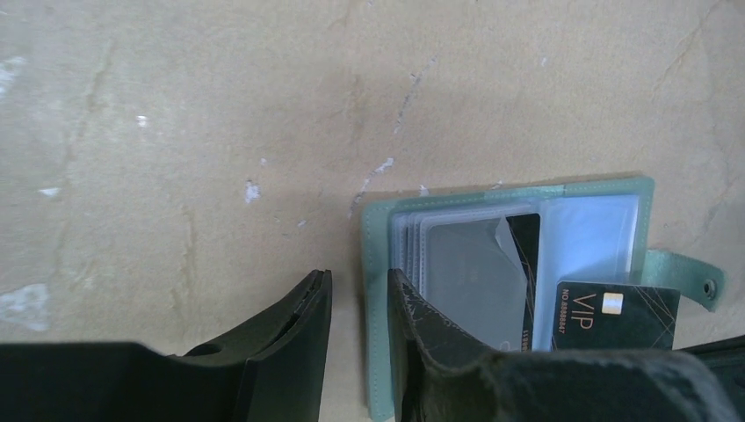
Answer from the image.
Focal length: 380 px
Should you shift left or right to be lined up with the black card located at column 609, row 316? right
